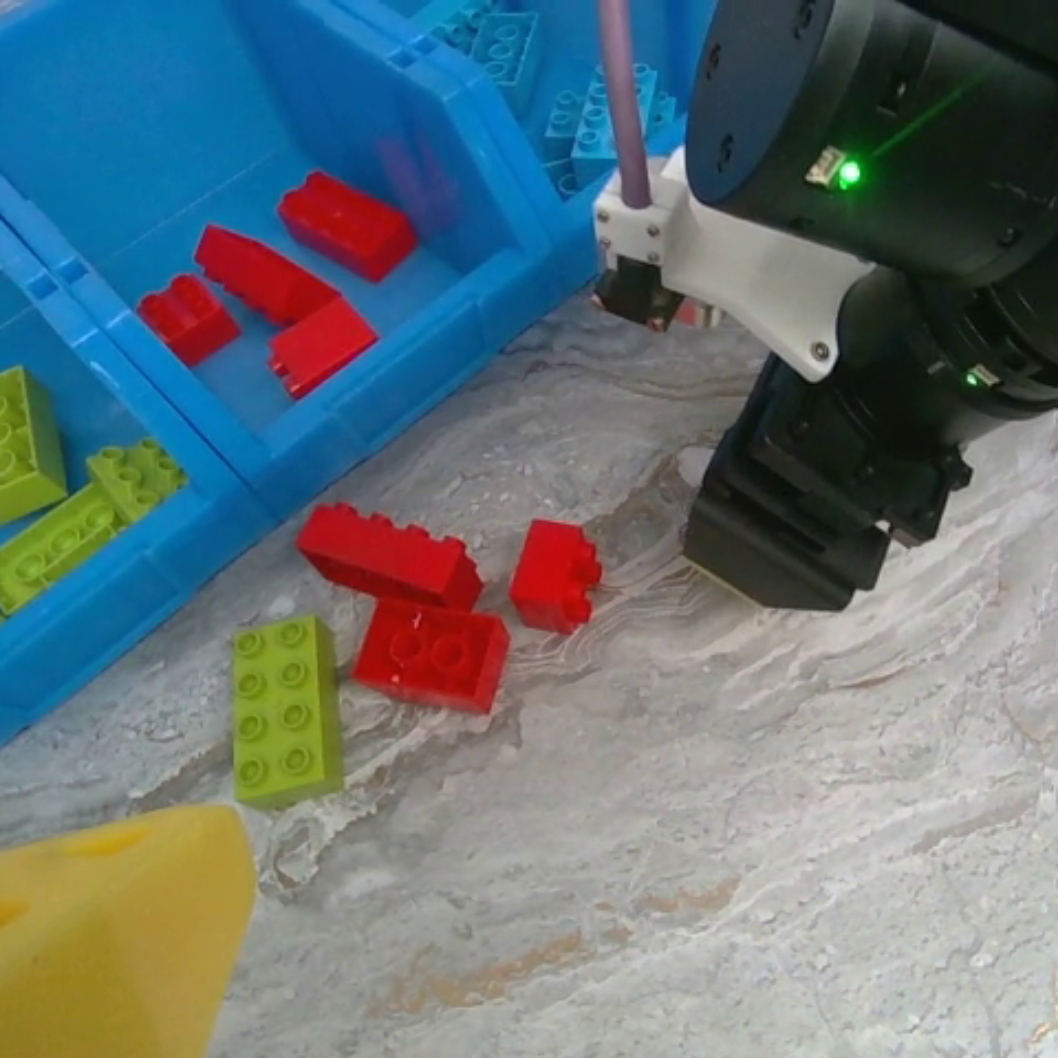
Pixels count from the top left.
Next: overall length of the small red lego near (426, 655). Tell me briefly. About 51 mm.
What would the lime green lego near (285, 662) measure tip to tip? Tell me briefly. I make the lime green lego near (285, 662) about 64 mm.
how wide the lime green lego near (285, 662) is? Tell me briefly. It measures about 36 mm.
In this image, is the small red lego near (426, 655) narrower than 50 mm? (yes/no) yes
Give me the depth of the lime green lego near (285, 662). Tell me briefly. About 311 mm.
